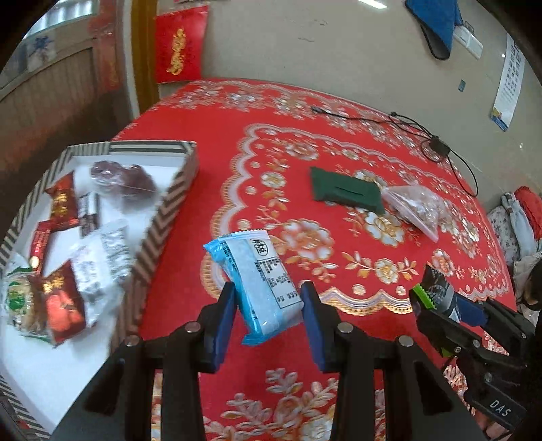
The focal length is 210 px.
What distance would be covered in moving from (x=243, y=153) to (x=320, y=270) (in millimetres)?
173

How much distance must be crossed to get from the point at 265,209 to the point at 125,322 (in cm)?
15.6

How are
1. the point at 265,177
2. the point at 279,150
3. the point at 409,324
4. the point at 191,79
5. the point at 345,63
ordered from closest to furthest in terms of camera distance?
the point at 409,324, the point at 265,177, the point at 279,150, the point at 345,63, the point at 191,79

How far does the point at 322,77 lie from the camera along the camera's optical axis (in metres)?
0.472

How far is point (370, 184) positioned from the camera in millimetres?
242

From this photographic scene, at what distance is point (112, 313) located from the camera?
11.0 cm

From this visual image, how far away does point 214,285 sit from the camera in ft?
0.501

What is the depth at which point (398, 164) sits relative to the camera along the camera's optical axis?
12.40 inches

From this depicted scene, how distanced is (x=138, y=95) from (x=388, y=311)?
2.515 ft

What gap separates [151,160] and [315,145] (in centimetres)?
23.2

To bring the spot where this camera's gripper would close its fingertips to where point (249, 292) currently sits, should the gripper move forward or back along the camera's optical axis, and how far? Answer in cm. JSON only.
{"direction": "back", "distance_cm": 2.5}

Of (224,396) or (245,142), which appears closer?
(224,396)

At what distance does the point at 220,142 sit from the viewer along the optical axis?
26.2 centimetres

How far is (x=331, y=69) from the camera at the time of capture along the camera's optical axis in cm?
44.4

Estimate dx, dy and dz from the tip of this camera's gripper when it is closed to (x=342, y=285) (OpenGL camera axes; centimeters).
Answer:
(6.4, -0.9, -3.7)

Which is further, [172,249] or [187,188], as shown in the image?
[187,188]

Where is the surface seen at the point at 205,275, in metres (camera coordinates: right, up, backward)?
(-0.049, -0.033, -0.156)

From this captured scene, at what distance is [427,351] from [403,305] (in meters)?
0.060

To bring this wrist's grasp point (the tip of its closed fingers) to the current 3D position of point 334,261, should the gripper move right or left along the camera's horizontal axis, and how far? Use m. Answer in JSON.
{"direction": "right", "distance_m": 0.061}

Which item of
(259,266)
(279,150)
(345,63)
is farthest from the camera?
(345,63)

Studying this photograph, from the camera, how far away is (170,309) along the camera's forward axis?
136 millimetres

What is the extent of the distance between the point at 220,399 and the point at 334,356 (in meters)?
0.095

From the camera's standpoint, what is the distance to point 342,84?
0.477 metres

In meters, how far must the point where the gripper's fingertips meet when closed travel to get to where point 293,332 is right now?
0.043

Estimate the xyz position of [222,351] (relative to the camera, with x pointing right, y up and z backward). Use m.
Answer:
(-0.019, -0.050, -0.077)

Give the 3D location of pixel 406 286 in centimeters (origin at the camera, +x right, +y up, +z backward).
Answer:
(14.2, -5.4, -17.3)

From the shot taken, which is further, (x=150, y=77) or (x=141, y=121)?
(x=150, y=77)
